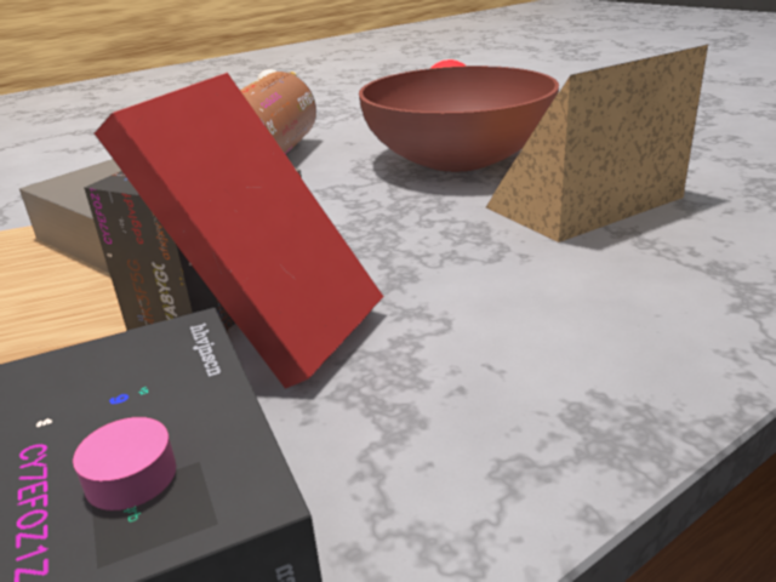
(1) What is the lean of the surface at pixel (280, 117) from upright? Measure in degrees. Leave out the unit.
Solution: 24
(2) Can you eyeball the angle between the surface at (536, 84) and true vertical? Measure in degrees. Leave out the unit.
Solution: 7
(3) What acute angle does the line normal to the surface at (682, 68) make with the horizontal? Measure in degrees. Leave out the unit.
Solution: 0
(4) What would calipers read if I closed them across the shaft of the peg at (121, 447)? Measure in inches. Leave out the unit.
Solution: 1
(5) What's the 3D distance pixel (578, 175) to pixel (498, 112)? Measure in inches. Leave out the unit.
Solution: 4
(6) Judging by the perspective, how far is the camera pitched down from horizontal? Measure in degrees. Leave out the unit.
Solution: 29
